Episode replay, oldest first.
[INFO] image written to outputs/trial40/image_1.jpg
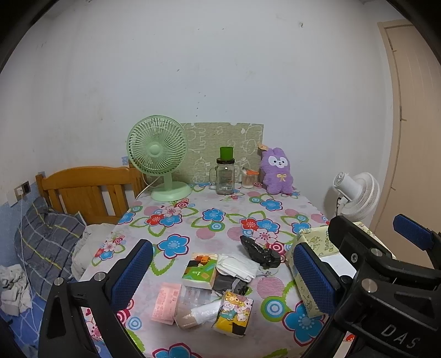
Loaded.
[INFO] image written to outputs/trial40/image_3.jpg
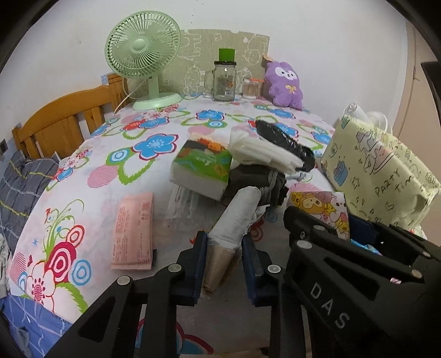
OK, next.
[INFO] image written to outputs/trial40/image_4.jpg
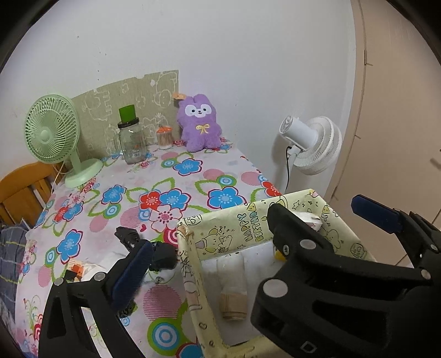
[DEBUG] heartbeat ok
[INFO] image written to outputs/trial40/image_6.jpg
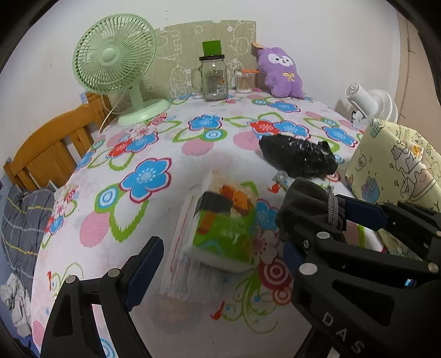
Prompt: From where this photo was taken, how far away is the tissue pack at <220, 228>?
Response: 115mm

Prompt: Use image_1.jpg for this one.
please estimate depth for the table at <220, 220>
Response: 519mm

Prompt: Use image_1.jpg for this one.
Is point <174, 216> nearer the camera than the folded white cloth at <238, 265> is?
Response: No

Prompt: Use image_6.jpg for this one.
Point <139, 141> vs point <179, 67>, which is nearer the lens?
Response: Point <139, 141>

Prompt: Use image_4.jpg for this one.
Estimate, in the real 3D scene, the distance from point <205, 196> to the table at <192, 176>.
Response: 88mm

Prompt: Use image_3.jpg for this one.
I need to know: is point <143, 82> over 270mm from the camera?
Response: Yes

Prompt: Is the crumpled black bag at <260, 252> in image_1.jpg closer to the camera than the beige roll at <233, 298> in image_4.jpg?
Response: No

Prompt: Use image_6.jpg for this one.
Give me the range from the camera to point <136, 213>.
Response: 184mm

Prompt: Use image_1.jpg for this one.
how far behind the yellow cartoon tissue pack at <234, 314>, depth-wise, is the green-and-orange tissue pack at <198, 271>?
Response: 66mm

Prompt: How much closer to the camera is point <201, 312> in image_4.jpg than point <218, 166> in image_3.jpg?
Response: 50mm

